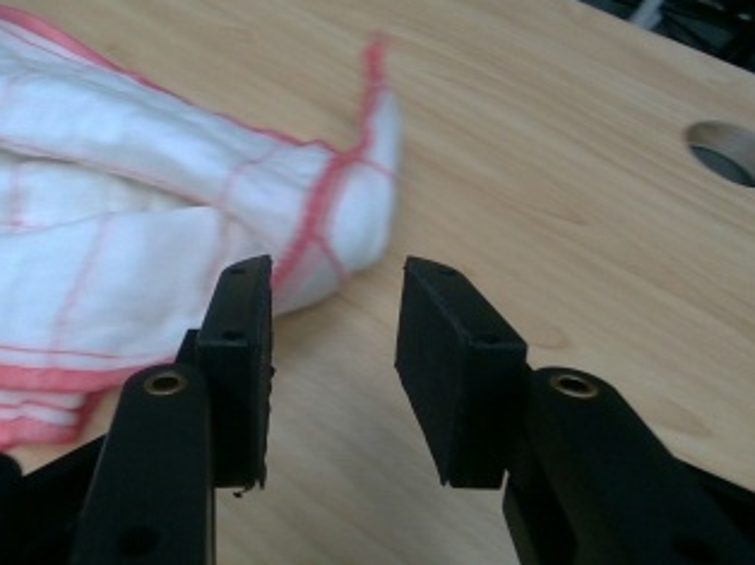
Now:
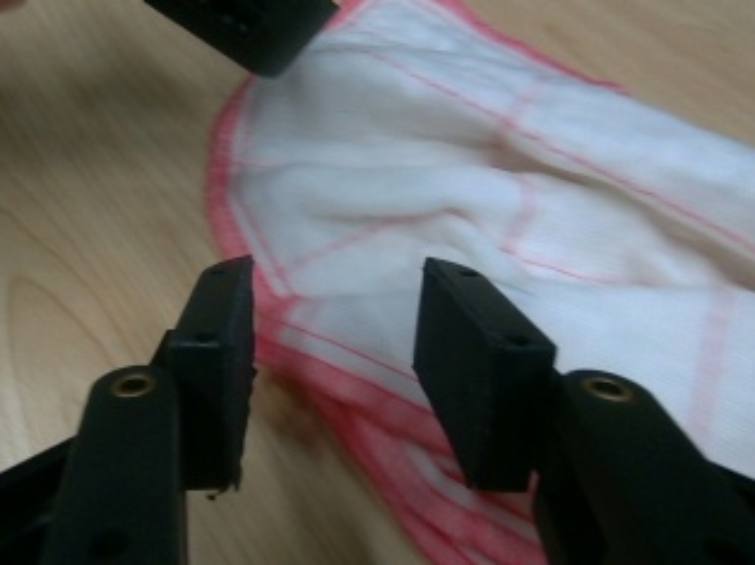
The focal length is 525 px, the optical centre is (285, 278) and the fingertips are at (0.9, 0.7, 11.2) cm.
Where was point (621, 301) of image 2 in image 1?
[43, 238]
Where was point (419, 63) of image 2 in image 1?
out of view
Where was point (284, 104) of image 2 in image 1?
out of view
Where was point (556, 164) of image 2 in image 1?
[29, 153]
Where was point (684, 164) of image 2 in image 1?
[89, 135]
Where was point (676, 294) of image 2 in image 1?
[78, 225]
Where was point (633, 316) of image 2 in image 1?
[46, 245]
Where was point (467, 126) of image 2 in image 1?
out of view
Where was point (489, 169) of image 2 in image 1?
out of view
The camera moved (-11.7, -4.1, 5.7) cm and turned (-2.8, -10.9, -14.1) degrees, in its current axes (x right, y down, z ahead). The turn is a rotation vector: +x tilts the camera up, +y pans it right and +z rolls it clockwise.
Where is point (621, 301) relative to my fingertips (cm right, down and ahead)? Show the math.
Same point in image 1: (43, 238)
Lens distortion: small
Without the rotation = (43, 238) rotated by (2.8, 10.9, 14.1) degrees = (172, 173)
Parallax in x = 172 - 621 = -449 px
Pixels from centre = 172 - 285 = -113 px
Depth = (focal length × move right - pixels from centre × move ahead) / parallax = (525 × (-11.7) - (-113) × 5.7) / (-449) = (-6142.5 - (-644.1)) / (-449) = -5498.4 / (-449) = 12.2 cm
Right of the camera = (x - centre x) × depth / focal length = (621 - 285) × 12.2 / 525 = 7.8 cm
Down from the camera = (y - centre y) × depth / focal length = (301 - 278) × 12.2 / 525 = 0.5 cm
Offset = (right, down, depth) - fingertips = (7.8, 0.5, 12.2) - (0.9, 0.7, 11.2) = (6.9, -0.2, 1.0) cm
If I closed now, would that point be between the fingertips? no
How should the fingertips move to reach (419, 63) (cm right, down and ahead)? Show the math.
Same point in image 1: out of view, so can't triangulate
Estimated depth ≈ 15.4 cm
Right of the camera = (x - centre x) × depth / focal length = (419 - 285) × 15.4 / 525 = 3.9 cm
Down from the camera = (y - centre y) × depth / focal length = (63 - 278) × 15.4 / 525 = -6.3 cm
Offset = (right, down, depth) - fingertips = (3.9, -6.3, 15.4) - (0.9, 0.7, 11.2) = (3.0, -7.0, 4.2) cm
If I closed now, would that point be between the fingertips? no
